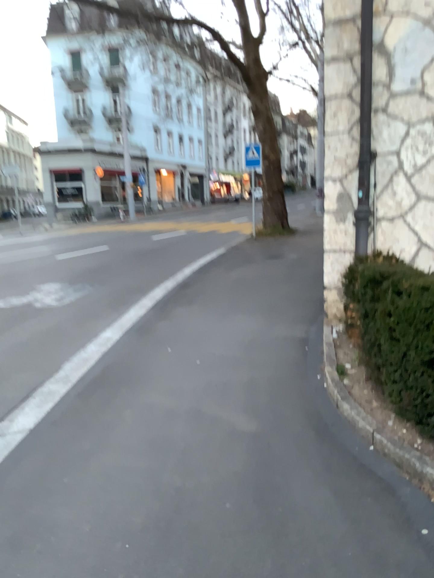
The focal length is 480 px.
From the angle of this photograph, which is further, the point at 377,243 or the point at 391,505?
the point at 377,243

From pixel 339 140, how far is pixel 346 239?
0.93m

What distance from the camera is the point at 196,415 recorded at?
3.17m

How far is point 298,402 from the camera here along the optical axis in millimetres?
3246

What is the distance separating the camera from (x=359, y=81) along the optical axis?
4.32 metres

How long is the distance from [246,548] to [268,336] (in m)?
2.72

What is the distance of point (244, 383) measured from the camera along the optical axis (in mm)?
3605

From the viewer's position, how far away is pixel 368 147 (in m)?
4.38

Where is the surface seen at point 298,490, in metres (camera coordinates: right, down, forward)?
(0.40, 1.00, 2.30)

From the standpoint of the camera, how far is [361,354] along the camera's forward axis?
3.47 meters

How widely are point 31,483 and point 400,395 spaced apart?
6.88 ft

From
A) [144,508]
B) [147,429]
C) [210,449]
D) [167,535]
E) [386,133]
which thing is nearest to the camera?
[167,535]

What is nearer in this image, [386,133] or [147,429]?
[147,429]

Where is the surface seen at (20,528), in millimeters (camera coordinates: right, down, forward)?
(-910, 1144, 2219)

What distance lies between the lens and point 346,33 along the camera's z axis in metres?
4.29

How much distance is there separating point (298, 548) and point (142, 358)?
2563 millimetres

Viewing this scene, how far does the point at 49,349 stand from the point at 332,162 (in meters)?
3.41

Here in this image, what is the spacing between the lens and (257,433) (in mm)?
2867

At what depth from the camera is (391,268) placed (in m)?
3.02

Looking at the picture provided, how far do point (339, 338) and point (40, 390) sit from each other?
8.21ft

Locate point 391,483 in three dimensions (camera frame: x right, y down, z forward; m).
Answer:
(0.84, 0.96, 2.29)

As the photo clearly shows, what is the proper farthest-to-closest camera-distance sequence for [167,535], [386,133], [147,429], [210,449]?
[386,133] → [147,429] → [210,449] → [167,535]
